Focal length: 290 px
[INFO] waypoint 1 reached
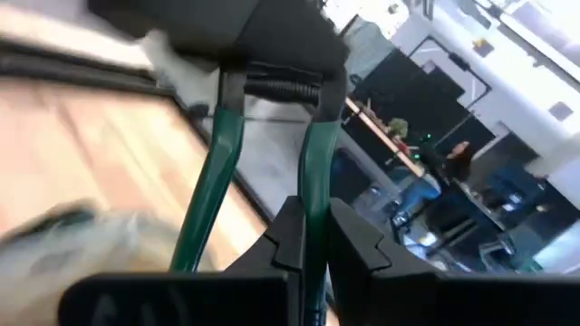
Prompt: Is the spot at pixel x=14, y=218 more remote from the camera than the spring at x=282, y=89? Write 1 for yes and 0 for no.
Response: 1

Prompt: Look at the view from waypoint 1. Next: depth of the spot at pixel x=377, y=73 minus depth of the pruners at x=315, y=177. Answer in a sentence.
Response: The spot at pixel x=377, y=73 is 3962 millimeters farther back.

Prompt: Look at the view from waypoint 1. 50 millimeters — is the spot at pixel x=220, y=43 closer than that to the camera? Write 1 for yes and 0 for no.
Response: 0

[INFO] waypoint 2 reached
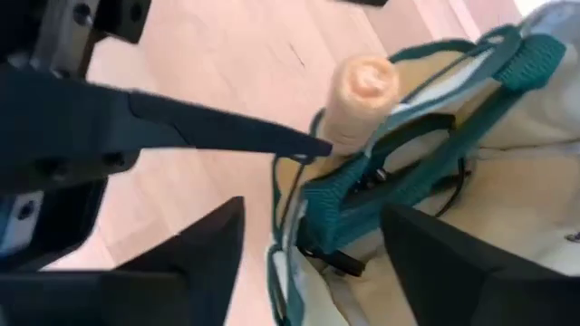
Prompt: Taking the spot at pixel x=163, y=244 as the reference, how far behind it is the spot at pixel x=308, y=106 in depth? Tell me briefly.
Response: About 183 millimeters.

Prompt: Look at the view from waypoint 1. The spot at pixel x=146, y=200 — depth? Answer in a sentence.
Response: That's 407 millimeters.

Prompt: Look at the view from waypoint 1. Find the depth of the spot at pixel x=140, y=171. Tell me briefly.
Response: 437 millimeters from the camera.

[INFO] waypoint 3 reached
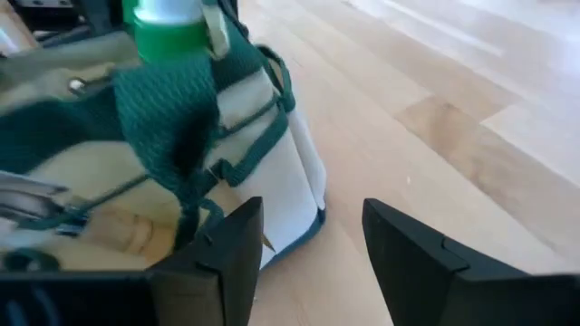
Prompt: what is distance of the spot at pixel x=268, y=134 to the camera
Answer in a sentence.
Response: I'd say 125 millimeters.

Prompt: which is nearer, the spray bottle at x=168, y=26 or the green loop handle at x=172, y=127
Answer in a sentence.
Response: It's the green loop handle.

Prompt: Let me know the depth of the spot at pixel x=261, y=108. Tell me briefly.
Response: Roughly 117 millimeters from the viewpoint.

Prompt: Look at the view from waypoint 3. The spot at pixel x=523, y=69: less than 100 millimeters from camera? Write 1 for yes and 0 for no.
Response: 0

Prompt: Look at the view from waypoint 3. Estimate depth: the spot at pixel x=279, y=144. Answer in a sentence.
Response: It's about 133 millimeters away.

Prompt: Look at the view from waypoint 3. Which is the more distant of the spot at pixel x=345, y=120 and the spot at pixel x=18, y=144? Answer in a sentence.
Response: The spot at pixel x=345, y=120 lies farther out.

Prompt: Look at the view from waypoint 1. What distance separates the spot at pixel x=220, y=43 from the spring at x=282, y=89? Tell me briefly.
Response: Straight line: 29 millimeters.

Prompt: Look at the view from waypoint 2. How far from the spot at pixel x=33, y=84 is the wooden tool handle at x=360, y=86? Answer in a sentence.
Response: I'd say 77 millimeters.

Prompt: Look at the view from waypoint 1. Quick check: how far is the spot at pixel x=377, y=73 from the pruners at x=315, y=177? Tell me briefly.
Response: Close to 4322 millimeters.

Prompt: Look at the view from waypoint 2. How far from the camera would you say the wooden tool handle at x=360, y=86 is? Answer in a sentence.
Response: I'd say 82 millimeters.

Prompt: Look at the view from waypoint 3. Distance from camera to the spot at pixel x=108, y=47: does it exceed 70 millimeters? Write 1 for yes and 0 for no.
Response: 1

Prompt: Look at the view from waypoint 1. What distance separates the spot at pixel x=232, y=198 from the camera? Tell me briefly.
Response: 540 millimeters or so.

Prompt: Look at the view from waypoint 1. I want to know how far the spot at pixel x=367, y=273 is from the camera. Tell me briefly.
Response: Somewhere near 61 millimeters.

